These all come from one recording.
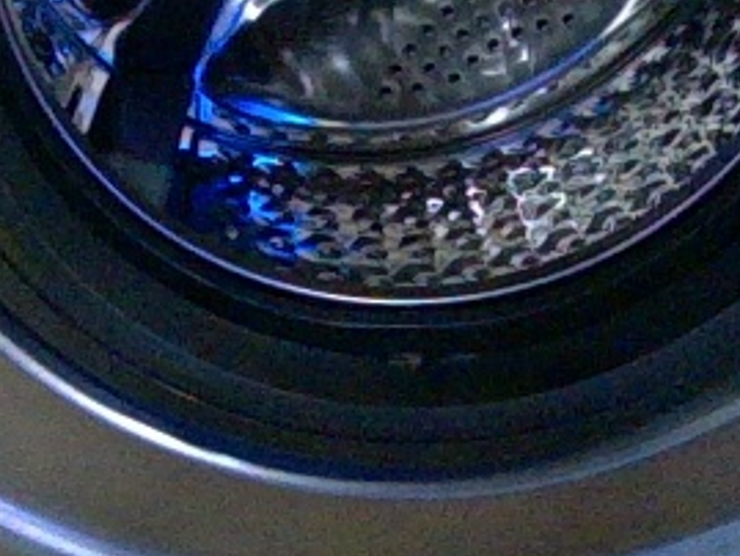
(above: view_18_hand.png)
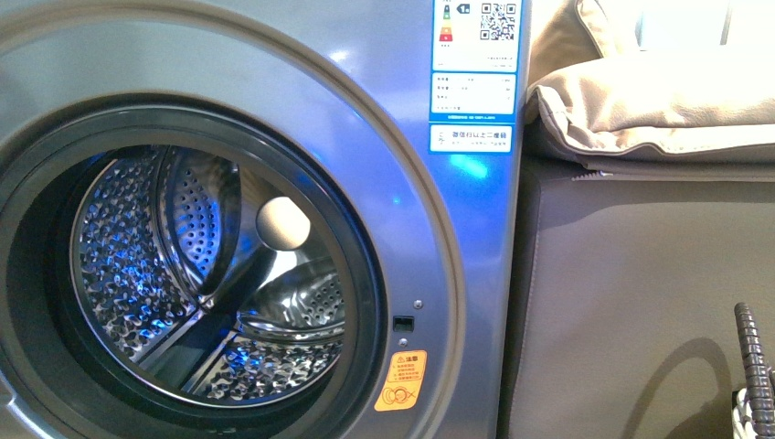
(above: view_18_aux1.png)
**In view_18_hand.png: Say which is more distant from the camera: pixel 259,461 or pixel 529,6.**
Pixel 529,6.

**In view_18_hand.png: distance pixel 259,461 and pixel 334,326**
Roughly 7.2 centimetres.

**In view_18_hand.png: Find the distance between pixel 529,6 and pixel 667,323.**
Roughly 33.3 centimetres.

